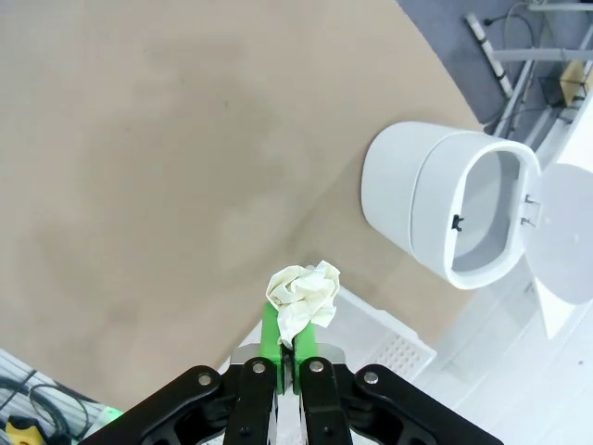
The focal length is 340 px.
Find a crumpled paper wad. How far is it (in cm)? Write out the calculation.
Pixel: (305, 290)
Opposite edges: (277, 310), (337, 292)
Size in the image = sqrt((337 - 277)**2 + (310 - 292)**2) = 63 px
Real size ~ 2.4 cm
Depth = focal length * real size / size in the image = 340 * 2.4 / 63 = 13.0 cm
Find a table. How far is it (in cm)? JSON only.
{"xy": [168, 167], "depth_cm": 28.3}
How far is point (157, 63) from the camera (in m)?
0.246
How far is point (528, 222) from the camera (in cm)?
27.2
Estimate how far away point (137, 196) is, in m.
0.283
